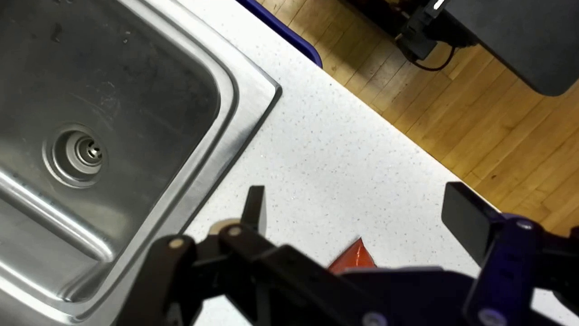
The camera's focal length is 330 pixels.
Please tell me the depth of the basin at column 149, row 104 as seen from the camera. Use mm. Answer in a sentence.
The basin at column 149, row 104 sits 528 mm from the camera.
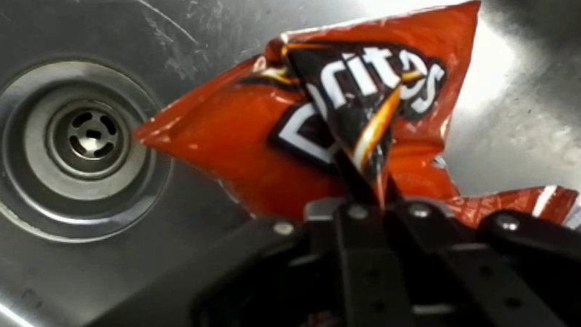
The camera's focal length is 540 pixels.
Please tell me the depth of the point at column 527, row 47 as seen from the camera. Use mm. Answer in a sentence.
The point at column 527, row 47 sits 334 mm from the camera.
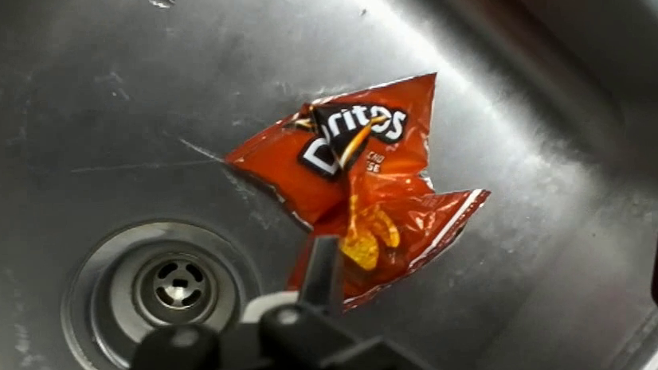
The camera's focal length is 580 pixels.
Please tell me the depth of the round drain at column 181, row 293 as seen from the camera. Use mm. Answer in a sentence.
The round drain at column 181, row 293 sits 401 mm from the camera.
